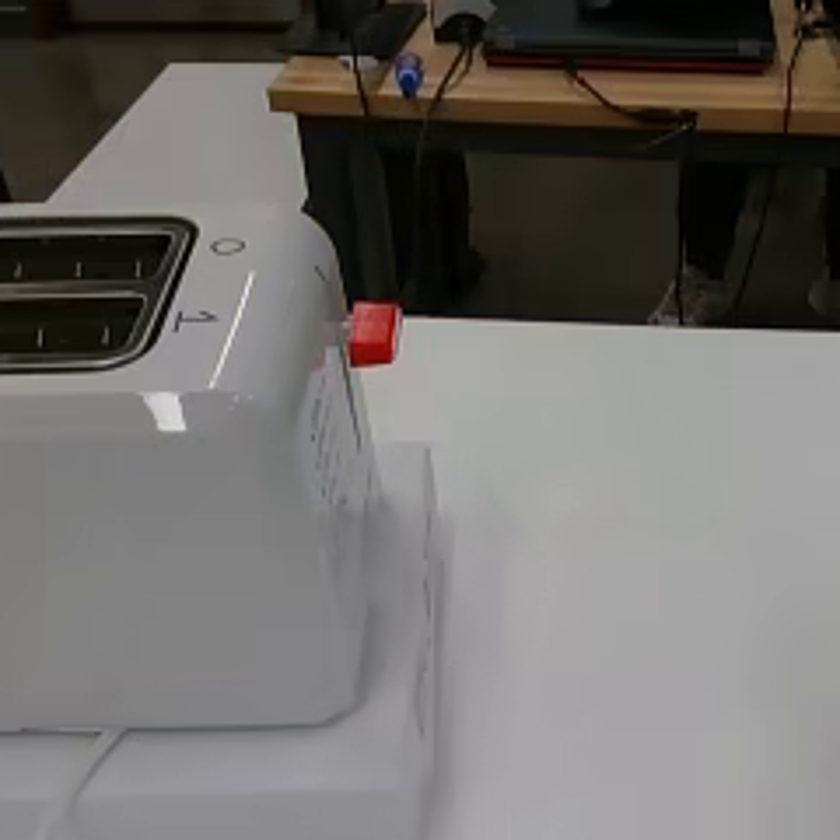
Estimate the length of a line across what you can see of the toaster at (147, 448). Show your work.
Actual size: about 21.8 cm
Opposite edges: (147, 215), (147, 726)
Size in the image = 726 - 215 = 511 px
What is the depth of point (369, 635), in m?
0.509
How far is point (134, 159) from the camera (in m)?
1.676
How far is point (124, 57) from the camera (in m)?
3.283
